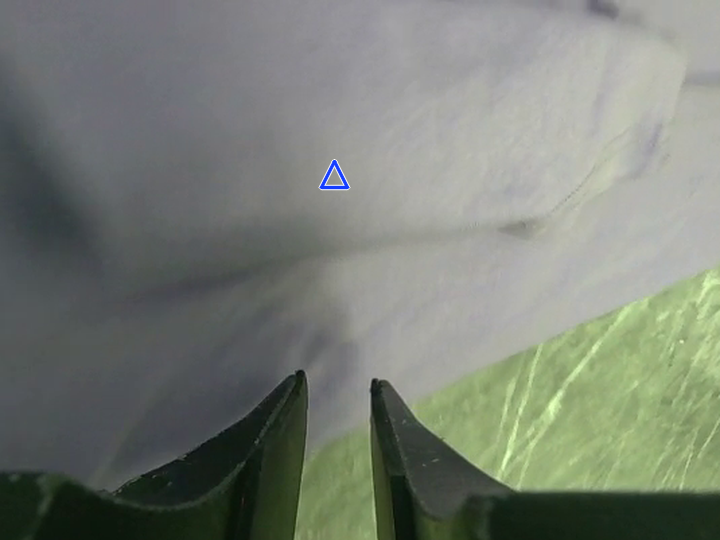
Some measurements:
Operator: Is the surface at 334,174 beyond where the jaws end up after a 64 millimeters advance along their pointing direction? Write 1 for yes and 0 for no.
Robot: 0
